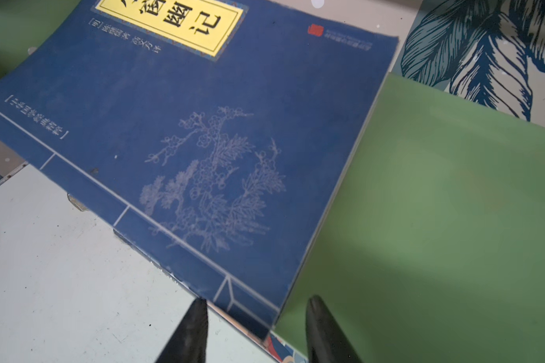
### How far ahead of the fingertips is the cartoon book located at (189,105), measured along the gripper's pointing direction (inches)? Tell me briefly.
2.4 inches ahead.

### How far vertically does the cartoon book sit from the gripper's forward line, in the gripper's own frame (inches)? Tell me briefly.
A correction of 2.0 inches up.

### Approach-axis distance from fingertips to the yellow label, please. [inches] Tell me briefly.
4.0 inches.

### Up or down from the gripper's aim in the wrist cam: how far to the yellow label (inches)? Tell me briefly.
Moving 3.4 inches up aligns it.

### Looking at the gripper, is the cartoon book off to its left or its right? Tell me briefly.
For the cartoon book, it's left.

### hmm, the yellow label... left of my hand or right? Tell me briefly.
Left, I think.

